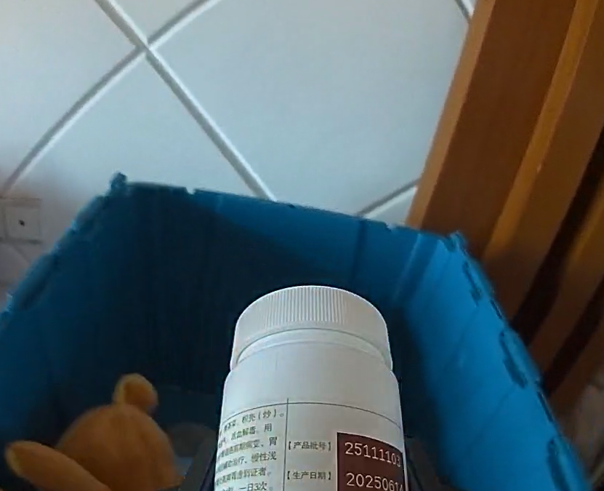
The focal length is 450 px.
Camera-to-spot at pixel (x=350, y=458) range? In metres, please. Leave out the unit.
0.086
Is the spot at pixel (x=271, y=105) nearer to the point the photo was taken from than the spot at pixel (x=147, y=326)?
No
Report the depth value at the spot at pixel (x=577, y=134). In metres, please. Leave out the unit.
0.436
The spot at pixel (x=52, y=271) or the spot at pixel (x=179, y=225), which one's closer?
spot at pixel (x=52, y=271)
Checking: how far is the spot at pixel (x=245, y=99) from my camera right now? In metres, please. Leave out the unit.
0.593
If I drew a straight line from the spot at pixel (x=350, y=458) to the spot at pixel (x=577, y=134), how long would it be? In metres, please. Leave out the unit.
0.497
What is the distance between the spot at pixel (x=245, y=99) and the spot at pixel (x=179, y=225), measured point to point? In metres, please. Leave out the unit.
0.223
